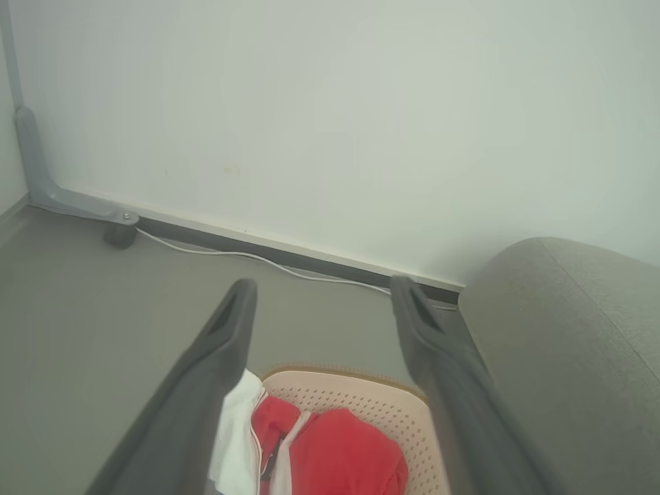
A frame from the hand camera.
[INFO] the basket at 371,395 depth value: 20 in
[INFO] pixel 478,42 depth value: 23 in
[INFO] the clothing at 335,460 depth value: 18 in
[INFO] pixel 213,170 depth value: 28 in
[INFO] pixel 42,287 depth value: 24 in
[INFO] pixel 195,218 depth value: 31 in
